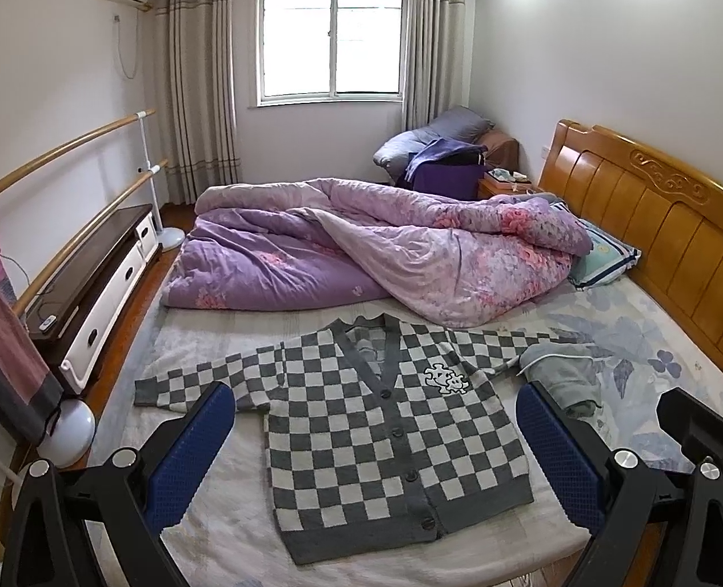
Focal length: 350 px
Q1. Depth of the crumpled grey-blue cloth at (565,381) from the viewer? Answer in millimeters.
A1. 769

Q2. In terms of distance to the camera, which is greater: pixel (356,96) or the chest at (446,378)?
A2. pixel (356,96)

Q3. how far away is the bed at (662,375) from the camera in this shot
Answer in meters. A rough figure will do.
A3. 0.83

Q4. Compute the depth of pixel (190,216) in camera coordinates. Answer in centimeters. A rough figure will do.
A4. 292

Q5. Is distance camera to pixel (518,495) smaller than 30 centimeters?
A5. No

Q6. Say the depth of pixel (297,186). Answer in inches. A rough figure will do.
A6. 62

